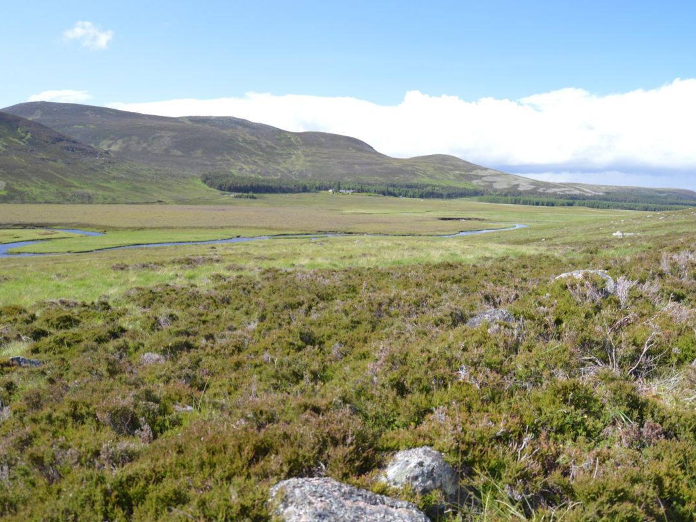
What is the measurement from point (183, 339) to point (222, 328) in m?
1.26

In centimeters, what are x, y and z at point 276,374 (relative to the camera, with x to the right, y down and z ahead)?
(-147, 232, 805)

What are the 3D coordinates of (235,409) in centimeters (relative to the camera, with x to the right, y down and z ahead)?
(-179, 237, 628)

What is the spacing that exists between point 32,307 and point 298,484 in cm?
1488

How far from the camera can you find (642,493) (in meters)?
4.29

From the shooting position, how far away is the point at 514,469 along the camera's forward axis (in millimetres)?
4569

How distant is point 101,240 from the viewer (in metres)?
64.0

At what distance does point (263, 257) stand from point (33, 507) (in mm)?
24188

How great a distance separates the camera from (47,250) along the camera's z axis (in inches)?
2115

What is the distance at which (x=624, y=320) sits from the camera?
8.44 m

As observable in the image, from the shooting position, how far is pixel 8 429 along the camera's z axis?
21.0ft

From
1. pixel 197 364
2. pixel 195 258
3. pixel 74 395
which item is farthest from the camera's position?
pixel 195 258

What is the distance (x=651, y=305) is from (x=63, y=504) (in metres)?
11.4

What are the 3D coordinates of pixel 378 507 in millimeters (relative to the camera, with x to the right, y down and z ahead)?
(304, 2488, 3976)

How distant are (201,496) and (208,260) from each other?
80.1 feet

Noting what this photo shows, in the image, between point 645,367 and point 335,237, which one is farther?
point 335,237

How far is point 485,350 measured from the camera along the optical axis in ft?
24.5

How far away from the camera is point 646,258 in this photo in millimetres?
14775

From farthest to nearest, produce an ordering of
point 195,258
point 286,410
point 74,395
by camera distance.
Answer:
point 195,258 → point 74,395 → point 286,410

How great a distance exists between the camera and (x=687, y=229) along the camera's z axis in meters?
40.1

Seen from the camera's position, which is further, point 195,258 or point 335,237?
point 335,237

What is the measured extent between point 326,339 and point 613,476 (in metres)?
6.61

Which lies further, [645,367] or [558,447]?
[645,367]
